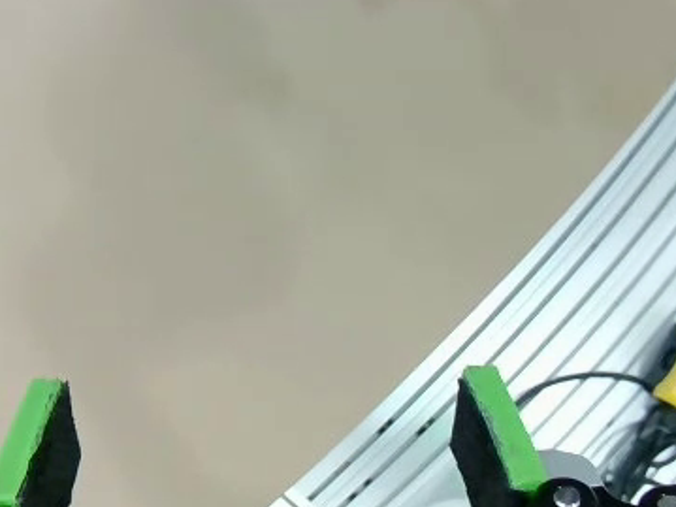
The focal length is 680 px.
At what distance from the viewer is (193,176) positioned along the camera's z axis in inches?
20.52

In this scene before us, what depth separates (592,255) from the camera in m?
0.660

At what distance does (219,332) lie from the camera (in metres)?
0.532

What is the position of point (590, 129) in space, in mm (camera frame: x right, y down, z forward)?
(201, -95, 512)

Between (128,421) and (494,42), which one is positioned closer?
(494,42)

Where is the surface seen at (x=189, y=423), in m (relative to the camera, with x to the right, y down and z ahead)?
(-0.119, 0.140, 0.539)

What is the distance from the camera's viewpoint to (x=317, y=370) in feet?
1.748

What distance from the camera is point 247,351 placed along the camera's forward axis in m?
0.533

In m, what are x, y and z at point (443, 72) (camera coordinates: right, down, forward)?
(0.083, -0.138, 0.511)

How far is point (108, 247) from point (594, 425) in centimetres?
51.4

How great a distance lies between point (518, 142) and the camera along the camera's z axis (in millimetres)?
514

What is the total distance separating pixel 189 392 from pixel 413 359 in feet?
0.593

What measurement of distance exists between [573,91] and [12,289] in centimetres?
48.8

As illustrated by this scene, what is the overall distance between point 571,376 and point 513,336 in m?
0.079

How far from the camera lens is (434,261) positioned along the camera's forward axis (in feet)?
1.718

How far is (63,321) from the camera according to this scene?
0.534 meters

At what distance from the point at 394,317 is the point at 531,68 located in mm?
221

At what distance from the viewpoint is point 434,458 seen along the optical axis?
68.2cm

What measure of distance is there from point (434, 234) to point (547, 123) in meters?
0.125

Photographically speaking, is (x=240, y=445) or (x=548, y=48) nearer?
(x=548, y=48)
